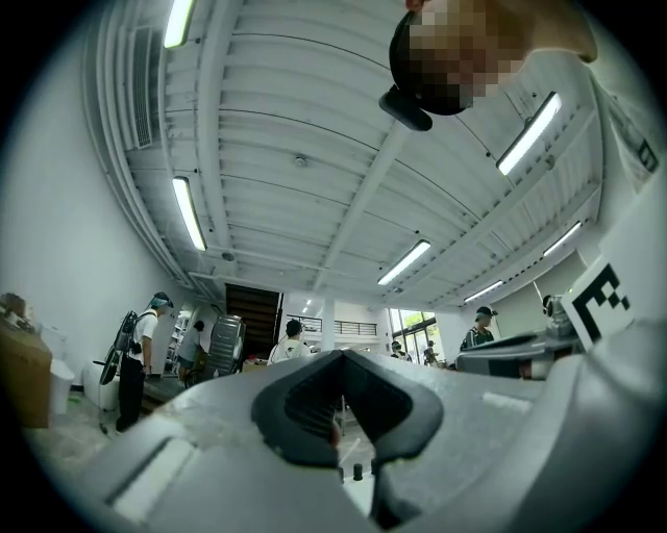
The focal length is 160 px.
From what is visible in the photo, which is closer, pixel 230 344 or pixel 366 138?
pixel 366 138

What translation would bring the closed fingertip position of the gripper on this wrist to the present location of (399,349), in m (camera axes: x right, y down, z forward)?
(1.190, 1.478, 2.649)

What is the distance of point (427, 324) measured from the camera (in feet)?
15.71

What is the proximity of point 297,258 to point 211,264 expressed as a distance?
1887 mm

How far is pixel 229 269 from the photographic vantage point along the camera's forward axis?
105.56 inches

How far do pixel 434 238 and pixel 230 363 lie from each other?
3.95 meters

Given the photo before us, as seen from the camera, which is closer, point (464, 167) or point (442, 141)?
point (442, 141)

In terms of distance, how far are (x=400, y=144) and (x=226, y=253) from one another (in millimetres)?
2440

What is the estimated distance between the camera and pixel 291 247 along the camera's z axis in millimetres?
2406

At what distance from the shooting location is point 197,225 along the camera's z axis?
4.866 ft

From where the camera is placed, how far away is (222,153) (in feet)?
3.81

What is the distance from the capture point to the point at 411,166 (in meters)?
1.36

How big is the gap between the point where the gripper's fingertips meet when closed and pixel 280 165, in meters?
1.79

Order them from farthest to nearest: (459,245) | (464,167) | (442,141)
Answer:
(459,245)
(464,167)
(442,141)

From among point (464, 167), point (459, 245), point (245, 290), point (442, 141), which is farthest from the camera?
point (245, 290)

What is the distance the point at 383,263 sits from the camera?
2.80m

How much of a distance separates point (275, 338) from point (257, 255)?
8.277 ft

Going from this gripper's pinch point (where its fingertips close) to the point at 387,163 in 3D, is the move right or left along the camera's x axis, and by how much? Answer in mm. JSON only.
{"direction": "right", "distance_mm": 437}

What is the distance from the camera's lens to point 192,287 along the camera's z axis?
9.435 feet

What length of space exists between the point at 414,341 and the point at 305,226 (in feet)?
17.42

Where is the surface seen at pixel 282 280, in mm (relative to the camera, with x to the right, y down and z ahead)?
(-1121, 197, 3082)

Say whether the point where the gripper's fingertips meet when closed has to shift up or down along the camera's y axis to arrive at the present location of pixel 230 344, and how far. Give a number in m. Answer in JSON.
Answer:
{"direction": "down", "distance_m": 1.257}

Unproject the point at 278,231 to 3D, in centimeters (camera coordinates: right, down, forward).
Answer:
(-84.6, -56.2, 212.1)

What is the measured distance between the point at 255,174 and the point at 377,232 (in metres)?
1.70

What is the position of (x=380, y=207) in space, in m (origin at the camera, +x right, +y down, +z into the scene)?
(0.526, -0.781, 1.817)

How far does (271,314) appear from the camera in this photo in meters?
3.61
